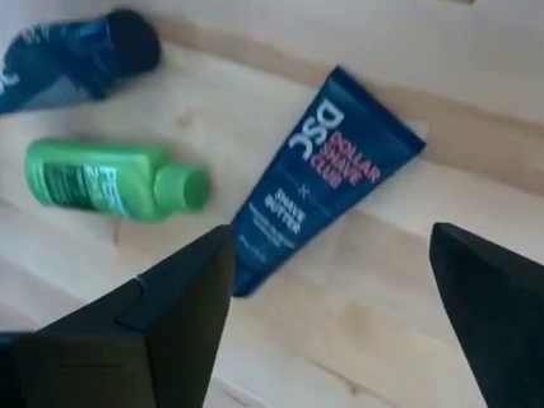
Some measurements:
What's the camera depth reading for the dark blue tube at (324, 179) in cm?

16.5cm

What lateral offset do the fingertips have to make up to be aligned with the dark blue tube at (324, 179) in cm?

0.2cm left

